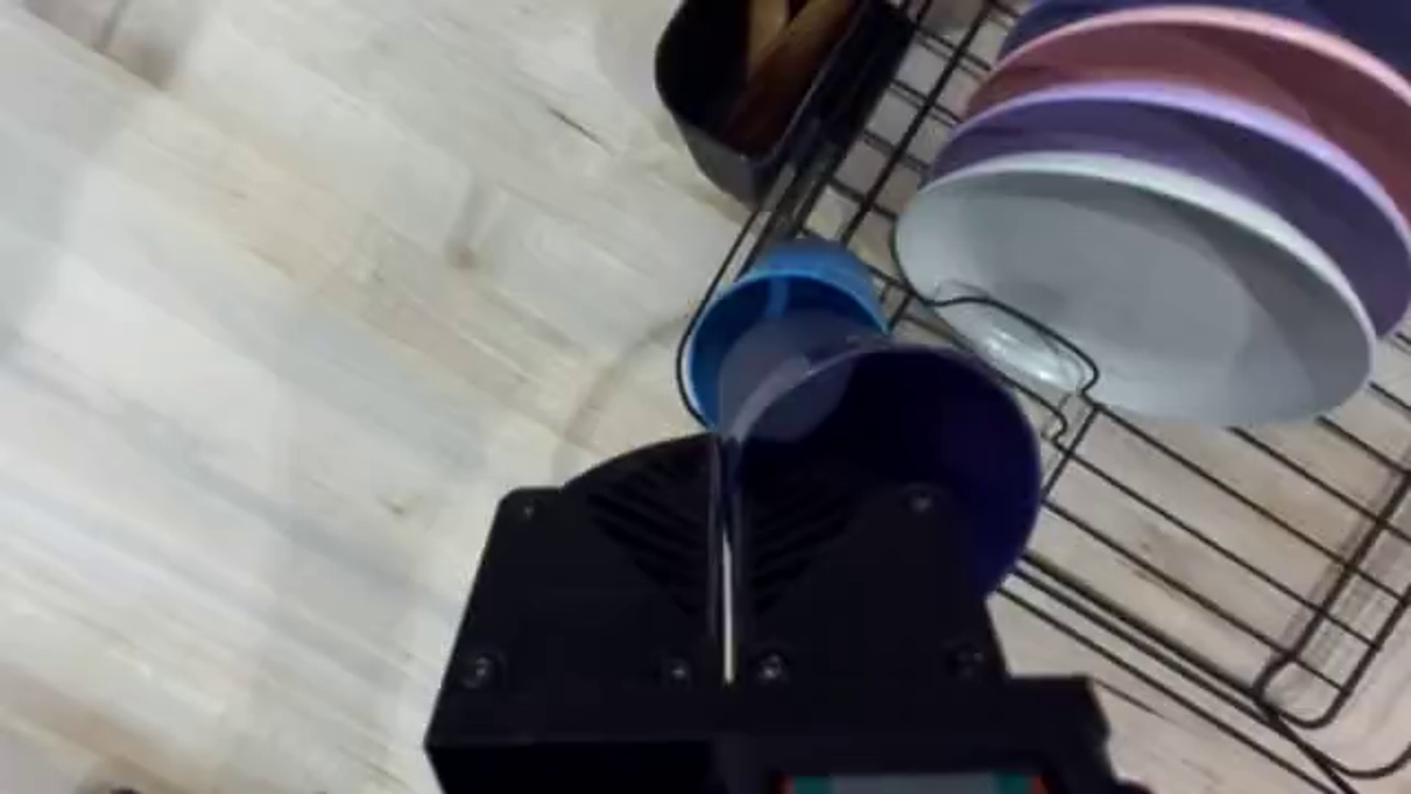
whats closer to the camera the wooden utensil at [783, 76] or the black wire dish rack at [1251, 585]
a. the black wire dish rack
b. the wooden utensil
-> b
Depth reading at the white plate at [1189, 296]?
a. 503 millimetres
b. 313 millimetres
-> b
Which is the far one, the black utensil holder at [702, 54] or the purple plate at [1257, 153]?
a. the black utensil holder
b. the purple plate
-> a
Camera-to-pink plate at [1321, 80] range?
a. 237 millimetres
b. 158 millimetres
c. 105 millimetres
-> a
